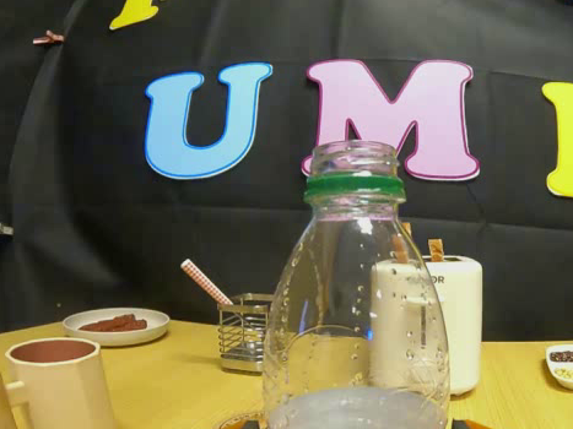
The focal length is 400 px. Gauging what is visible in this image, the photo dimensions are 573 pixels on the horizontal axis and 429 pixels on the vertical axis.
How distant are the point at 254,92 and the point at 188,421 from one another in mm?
756

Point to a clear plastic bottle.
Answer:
[356,424]

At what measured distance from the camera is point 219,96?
2.940ft

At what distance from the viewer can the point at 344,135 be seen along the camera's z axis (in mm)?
789

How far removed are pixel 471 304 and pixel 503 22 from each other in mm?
787

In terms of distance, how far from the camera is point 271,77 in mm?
861

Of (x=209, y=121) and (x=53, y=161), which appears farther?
(x=53, y=161)

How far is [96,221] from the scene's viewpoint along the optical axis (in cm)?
97.3

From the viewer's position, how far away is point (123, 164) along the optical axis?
3.153 feet

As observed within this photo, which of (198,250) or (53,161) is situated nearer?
(198,250)

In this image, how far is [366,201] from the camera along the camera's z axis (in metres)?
0.13

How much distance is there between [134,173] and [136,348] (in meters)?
0.52

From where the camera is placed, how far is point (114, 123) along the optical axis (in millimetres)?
989

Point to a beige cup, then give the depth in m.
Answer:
[68, 402], 0.233 m

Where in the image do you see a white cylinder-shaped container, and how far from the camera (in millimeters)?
(459, 320), 358 millimeters

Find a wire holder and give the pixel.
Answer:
[242,332]

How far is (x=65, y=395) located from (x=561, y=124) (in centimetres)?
91.5

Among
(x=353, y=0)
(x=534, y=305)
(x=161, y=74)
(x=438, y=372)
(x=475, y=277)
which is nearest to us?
(x=438, y=372)

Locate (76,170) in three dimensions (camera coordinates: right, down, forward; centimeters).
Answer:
(-59.0, -15.7, 101.5)

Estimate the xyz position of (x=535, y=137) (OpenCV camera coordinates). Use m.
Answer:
(0.482, -0.195, 0.680)

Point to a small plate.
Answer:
[114,326]

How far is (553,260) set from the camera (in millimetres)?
642
